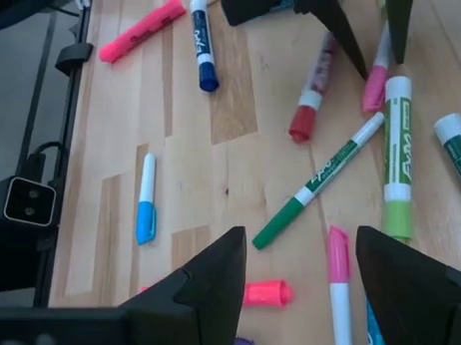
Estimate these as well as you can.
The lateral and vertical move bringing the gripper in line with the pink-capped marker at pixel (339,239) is 35 mm to the right and 56 mm down.
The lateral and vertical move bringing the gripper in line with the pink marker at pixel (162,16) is 136 mm to the left and 104 mm up.
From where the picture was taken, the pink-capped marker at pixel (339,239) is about 216 mm away.
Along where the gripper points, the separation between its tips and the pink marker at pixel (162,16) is 316 mm.
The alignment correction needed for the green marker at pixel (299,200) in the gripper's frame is 10 mm to the right and 39 mm down.
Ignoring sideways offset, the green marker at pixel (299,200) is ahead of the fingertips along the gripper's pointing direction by 120 mm.
